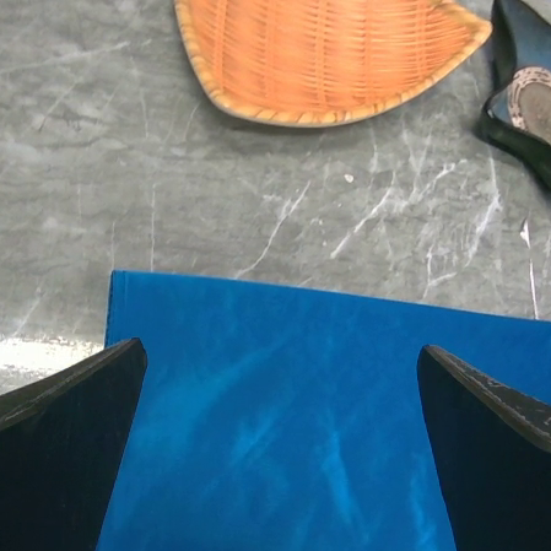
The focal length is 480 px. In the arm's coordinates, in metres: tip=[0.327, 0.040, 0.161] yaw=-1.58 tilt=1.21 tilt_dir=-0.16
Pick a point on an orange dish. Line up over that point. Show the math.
Orange dish: at (276, 61)
Going straight down, the gripper lands at: (193, 395)
Gap right in the picture ~ 0.038 m
Gap up in the picture ~ 0.240 m
Picture right, in the arm's axes = (cos(yaw), sin(yaw)) = (cos(-1.58), sin(-1.58)) = (-0.009, -1.000)
Picture up, in the arm's axes = (-sin(yaw), cos(yaw)) = (1.000, -0.009)
Move = gap right * picture right + gap up * picture up = 0.038 * (-0.009, -1.000) + 0.240 * (1.000, -0.009) = (0.240, -0.040) m
New position = tip + move = (0.327, 0.040) + (0.240, -0.040) = (0.567, 0.000) m
Distance to move = sqrt(0.240**2 + (-0.040)**2) = 0.243 m
Lined up to begin with (within 0.02 m)? 0.243 >= 0.02, so no
